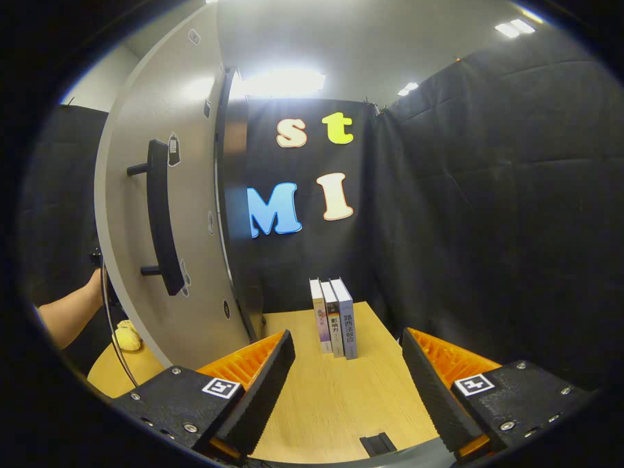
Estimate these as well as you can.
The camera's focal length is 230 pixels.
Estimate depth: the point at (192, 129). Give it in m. 0.289 m
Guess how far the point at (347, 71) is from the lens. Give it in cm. 204.1 cm
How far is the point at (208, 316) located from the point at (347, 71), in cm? 307.7 cm
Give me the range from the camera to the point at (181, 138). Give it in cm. 25.3 cm
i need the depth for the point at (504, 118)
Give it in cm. 40.1 cm
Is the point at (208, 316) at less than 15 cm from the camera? nope
